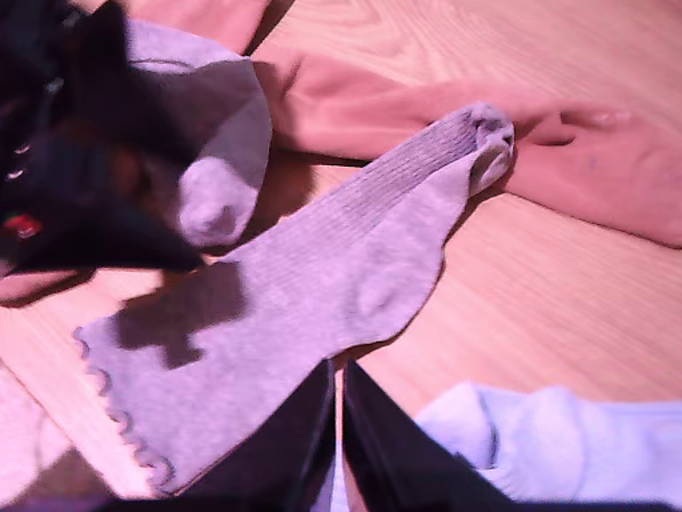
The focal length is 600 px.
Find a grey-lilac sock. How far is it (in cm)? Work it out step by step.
Location: (196, 364)
Endpoints: (113, 417), (459, 217)
Span in the image = √((459 - 113)² + (417 - 217)²) = 400 px
Physical span ≈ 18.5 cm
Distance from the camera = focal length · physical span / span in the image = 600 · 18.5 / 400 = 27.8 cm
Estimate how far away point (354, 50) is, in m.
0.372
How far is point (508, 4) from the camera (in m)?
0.385
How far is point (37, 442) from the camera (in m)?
1.010
